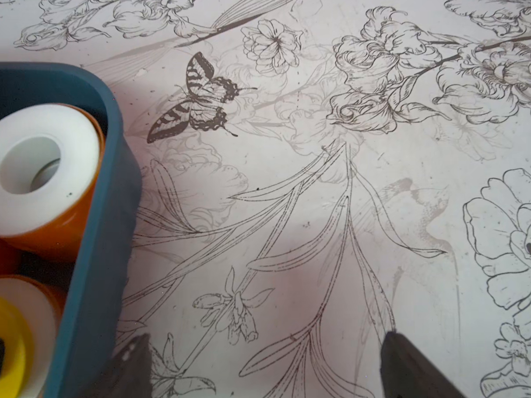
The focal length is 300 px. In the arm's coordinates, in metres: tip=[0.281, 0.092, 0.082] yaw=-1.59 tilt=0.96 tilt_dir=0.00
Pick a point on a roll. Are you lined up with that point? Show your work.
Roll: pixel (26, 174)
Spot straight below the gripper: (270, 354)
Offset right in the picture: about -0.131 m
Offset up in the picture: about 0.078 m
Picture right, in the arm's axes = (cos(yaw), sin(yaw)) = (cos(-1.59), sin(-1.59)) = (-0.019, -1.000)
Picture up, in the arm's axes = (-sin(yaw), cos(yaw)) = (1.000, -0.019)
Move = offset right * picture right + offset up * picture up = -0.131 * (-0.019, -1.000) + 0.078 * (1.000, -0.019) = (0.080, 0.130) m
Goal = tip + move = (0.281, 0.092) + (0.080, 0.130) = (0.361, 0.222) m
Length of the move = sqrt(0.080^2 + 0.130^2) = 0.153 m
Lined up (within 0.02 m)? 0.153 >= 0.02, so no
